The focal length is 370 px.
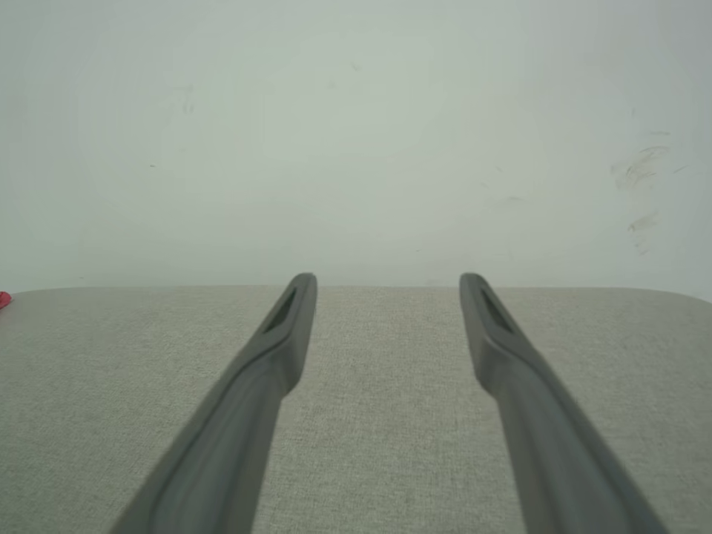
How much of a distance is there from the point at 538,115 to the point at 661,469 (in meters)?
0.488

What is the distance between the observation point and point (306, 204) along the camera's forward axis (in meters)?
0.666

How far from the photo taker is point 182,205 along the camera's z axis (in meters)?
0.720

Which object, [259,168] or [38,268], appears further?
[38,268]

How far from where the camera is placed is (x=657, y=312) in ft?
1.214

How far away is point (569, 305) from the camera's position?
397 millimetres

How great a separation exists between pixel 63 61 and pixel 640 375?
0.964 metres

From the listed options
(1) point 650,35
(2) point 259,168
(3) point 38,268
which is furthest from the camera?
(3) point 38,268

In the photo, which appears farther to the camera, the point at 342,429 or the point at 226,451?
the point at 342,429

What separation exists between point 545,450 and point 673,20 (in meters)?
0.668

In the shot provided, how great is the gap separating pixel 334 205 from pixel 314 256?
4.47 inches

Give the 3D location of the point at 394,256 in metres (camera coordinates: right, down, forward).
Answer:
(0.072, -0.019, 0.672)

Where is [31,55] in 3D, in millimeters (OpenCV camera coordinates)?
(-590, -383, 663)

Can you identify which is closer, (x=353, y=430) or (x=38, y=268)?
(x=353, y=430)

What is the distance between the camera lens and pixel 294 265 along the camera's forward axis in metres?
0.721

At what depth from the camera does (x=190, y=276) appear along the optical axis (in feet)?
2.583

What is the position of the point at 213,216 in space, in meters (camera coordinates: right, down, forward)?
(-0.273, -0.098, 0.717)

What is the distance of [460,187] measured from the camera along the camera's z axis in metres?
0.596

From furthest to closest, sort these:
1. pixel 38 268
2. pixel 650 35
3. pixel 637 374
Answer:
pixel 38 268 → pixel 650 35 → pixel 637 374

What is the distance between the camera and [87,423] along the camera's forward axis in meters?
0.305

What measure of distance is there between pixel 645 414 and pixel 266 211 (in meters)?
0.620

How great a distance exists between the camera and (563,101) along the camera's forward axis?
1.682ft

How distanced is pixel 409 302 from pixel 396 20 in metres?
0.414
